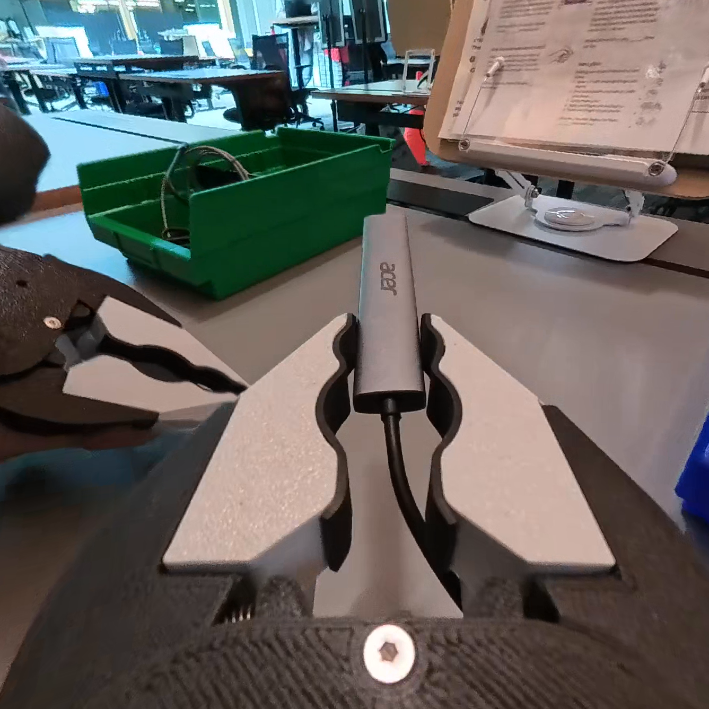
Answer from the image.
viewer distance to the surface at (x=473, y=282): 42 cm
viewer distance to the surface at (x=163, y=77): 313 cm
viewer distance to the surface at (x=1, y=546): 23 cm
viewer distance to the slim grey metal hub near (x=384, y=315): 14 cm
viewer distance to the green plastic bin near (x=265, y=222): 42 cm
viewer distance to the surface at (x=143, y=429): 23 cm
